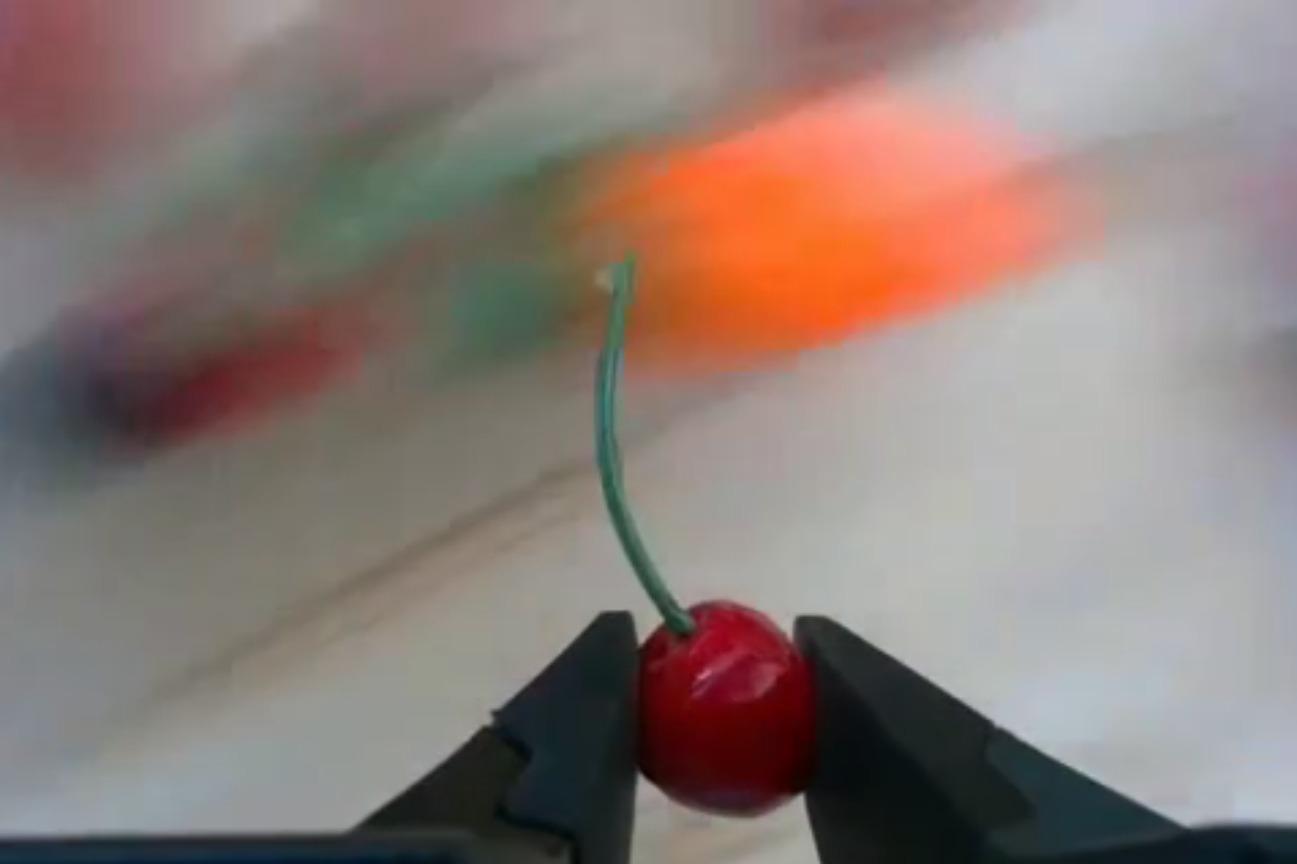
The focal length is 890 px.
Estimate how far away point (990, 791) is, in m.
0.063
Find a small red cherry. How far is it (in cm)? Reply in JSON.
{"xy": [728, 712], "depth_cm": 8.9}
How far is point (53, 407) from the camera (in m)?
0.143
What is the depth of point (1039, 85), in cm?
18.1
